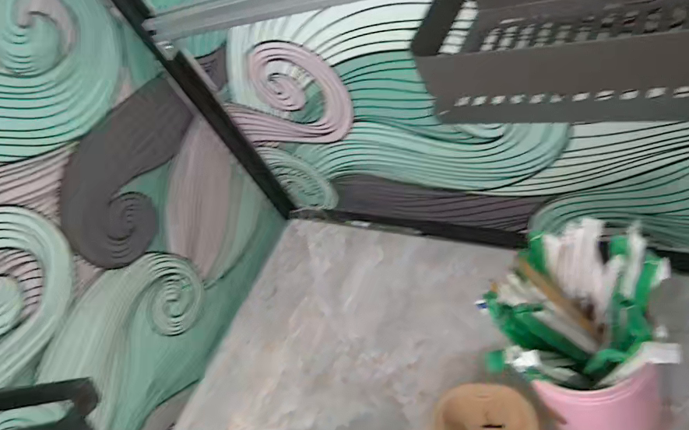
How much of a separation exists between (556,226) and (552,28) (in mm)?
338

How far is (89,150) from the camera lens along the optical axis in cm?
70.9

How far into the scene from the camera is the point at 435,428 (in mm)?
545

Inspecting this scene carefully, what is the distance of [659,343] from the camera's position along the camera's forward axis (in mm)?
375

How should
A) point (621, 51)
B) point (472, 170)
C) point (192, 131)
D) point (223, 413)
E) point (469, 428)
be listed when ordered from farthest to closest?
1. point (192, 131)
2. point (223, 413)
3. point (472, 170)
4. point (469, 428)
5. point (621, 51)

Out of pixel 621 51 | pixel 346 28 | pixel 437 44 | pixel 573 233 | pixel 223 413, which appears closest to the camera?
pixel 621 51

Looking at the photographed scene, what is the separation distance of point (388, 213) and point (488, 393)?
1.271 ft

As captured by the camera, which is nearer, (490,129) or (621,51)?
(621,51)

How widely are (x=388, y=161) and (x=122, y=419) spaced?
552 millimetres

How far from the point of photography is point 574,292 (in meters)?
0.471

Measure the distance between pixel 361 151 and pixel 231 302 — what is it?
36.5cm

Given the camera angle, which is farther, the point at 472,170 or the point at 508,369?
the point at 472,170

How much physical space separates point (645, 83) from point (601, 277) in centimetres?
19.4

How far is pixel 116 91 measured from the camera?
0.734 meters

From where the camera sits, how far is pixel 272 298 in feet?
2.836

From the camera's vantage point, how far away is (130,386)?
0.787 metres

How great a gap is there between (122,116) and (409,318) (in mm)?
490

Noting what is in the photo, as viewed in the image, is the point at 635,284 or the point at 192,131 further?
the point at 192,131

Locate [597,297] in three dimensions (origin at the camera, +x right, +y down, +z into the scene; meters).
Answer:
(0.216, 0.068, 0.472)

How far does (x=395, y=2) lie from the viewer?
56.5cm

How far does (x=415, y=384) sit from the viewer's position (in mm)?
663

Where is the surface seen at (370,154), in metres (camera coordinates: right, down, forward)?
(0.036, -0.082, 0.784)

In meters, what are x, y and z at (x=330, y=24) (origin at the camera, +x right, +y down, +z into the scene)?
(-0.018, -0.207, 0.624)
